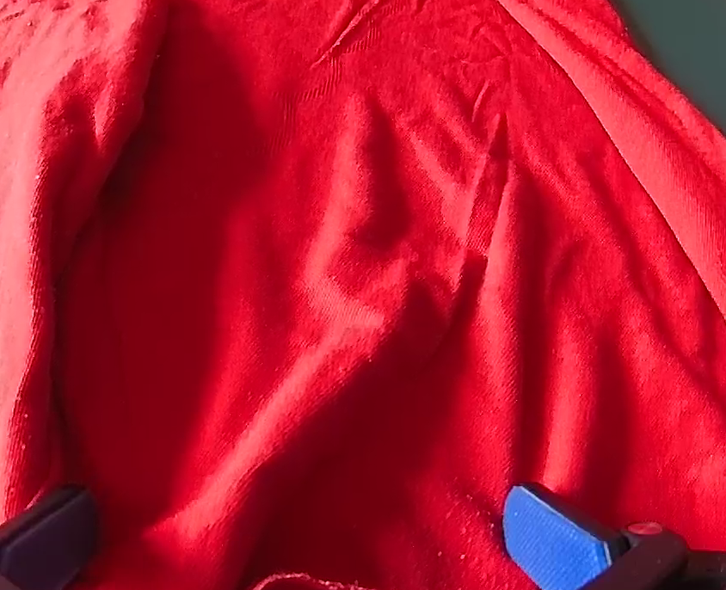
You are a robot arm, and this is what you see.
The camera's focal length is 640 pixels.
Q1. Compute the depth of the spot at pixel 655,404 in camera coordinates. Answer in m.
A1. 0.167 meters.

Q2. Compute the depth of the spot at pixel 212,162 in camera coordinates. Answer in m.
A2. 0.202 meters.

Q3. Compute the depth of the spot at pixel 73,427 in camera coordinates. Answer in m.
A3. 0.146 meters.

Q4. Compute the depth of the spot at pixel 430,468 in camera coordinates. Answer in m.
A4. 0.153 meters.

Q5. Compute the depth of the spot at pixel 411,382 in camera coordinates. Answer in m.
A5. 0.164 meters.

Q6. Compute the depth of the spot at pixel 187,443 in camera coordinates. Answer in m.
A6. 0.152 meters.

